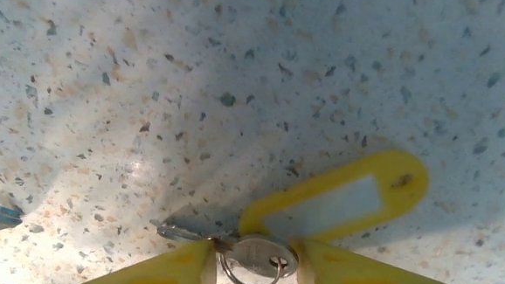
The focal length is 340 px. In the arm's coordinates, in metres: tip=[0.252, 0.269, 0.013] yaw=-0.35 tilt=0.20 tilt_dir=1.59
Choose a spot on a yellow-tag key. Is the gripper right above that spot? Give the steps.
Yellow-tag key: at (255, 259)
Where the gripper would land: (257, 258)
Offset right in the image ≈ 0.000 m
Offset up in the image ≈ 0.000 m
Image right, in the arm's axes = (cos(yaw), sin(yaw)) = (cos(-0.35), sin(-0.35)) = (0.939, -0.343)
Image up, in the arm's axes = (-sin(yaw), cos(yaw)) = (0.343, 0.939)
Move = offset right × image right + offset up × image up = 0.000 × (0.939, -0.343) + 0.000 × (0.343, 0.939) = (0.000, 0.000) m
New position = tip + move = (0.252, 0.269) + (0.000, 0.000) = (0.252, 0.269) m
Distance to move = √(0.000² + 0.000²) = 0.000 m
Lined up (within 0.02 m)? 0.000 < 0.02, so yes
